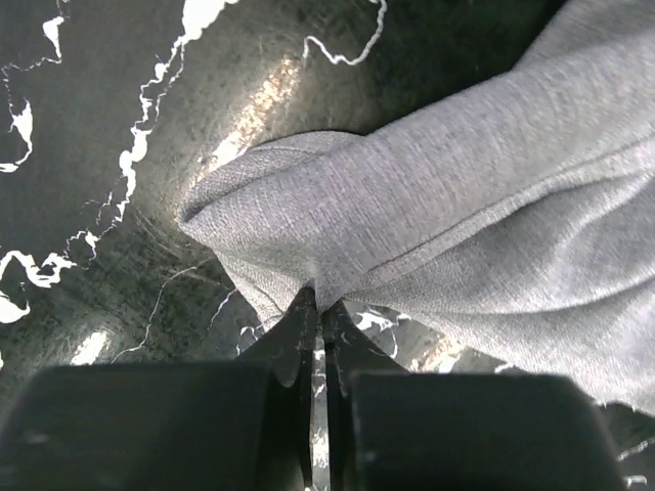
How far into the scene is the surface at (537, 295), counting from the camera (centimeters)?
approximately 12 centimetres
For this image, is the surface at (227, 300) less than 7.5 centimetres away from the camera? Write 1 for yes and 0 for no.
0
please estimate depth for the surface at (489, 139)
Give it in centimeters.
approximately 11 centimetres
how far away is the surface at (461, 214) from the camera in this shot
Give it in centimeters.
approximately 12 centimetres
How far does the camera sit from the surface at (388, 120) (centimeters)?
approximately 13 centimetres
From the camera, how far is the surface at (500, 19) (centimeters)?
approximately 11 centimetres
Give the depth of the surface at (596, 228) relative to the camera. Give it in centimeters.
approximately 12 centimetres
